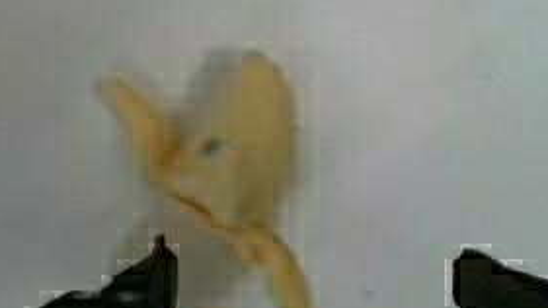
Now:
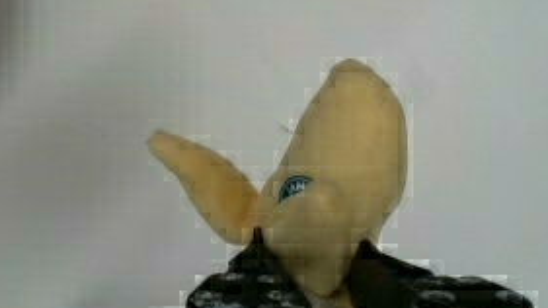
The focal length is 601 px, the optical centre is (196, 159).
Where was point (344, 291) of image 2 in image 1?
moved
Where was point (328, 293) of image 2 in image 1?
moved
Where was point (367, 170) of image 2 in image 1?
moved
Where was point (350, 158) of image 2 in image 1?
moved
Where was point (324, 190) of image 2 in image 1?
moved
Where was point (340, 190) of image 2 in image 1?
moved
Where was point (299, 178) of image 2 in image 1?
moved
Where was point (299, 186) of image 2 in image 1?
moved
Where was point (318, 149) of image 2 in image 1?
moved
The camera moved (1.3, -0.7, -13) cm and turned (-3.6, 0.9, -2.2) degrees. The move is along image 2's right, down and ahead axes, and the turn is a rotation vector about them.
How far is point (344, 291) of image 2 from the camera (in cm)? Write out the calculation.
Same point in image 1: it moved, so can't triangulate
Depth by eye ≈ 16.4 cm
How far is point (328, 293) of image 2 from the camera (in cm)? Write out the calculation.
Same point in image 1: it moved, so can't triangulate
Depth by eye ≈ 16.3 cm
